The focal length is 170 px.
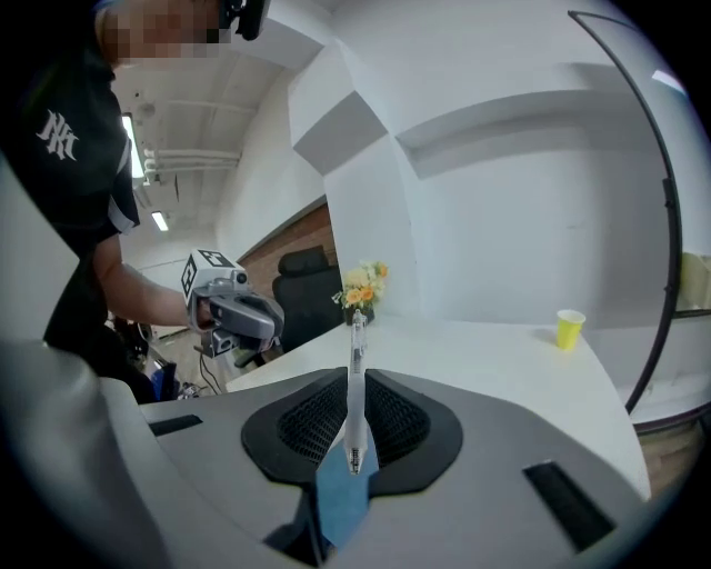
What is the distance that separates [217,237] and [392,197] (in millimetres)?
5038

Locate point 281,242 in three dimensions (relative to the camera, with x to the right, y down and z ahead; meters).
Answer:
(-0.749, -0.429, 1.563)

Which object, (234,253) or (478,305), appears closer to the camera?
(478,305)

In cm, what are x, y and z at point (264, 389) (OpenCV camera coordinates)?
(-4.3, 4.8, 6.5)

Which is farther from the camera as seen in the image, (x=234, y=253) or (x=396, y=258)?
(x=234, y=253)

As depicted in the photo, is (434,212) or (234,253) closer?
(434,212)

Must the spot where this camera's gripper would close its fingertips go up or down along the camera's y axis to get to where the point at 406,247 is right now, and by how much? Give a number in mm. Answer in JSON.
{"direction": "up", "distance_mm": 193}

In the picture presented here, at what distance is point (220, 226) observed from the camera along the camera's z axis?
3.07 m

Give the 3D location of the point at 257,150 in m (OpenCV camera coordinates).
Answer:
(-1.041, -1.415, 1.318)

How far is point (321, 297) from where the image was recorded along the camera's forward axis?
1.00m

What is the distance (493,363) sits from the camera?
0.28 metres

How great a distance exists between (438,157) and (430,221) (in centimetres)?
28.2

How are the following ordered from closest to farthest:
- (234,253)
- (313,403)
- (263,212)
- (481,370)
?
(313,403), (481,370), (263,212), (234,253)

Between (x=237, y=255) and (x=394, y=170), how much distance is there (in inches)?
110.75

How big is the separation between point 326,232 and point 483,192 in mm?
941

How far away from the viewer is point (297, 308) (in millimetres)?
1029

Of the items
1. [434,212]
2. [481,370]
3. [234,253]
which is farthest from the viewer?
[234,253]

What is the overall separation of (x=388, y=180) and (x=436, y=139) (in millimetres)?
304

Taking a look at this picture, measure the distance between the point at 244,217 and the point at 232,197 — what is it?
76.6 cm

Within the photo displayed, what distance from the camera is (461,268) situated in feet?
2.04

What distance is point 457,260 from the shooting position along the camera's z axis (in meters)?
0.63

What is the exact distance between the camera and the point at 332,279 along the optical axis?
99.3 centimetres

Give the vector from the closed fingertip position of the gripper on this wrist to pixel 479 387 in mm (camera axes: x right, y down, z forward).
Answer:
(233, 134, 135)

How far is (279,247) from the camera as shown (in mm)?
1613

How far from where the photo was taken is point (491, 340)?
0.36 metres

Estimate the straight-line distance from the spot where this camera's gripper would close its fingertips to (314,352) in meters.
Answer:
0.43

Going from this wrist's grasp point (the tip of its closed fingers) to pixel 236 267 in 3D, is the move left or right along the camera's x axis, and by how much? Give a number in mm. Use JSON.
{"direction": "left", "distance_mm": 192}
